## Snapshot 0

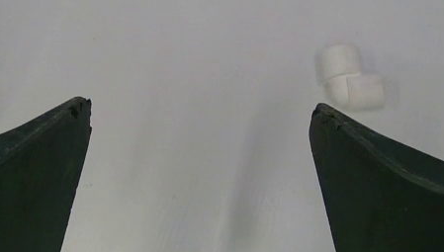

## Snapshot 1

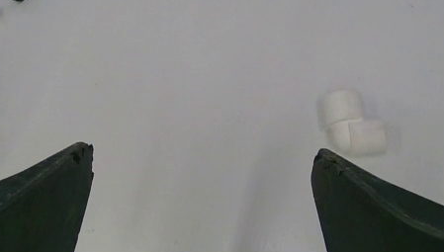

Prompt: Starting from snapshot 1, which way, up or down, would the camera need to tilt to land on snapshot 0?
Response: down

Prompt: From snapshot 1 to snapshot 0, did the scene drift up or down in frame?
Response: up

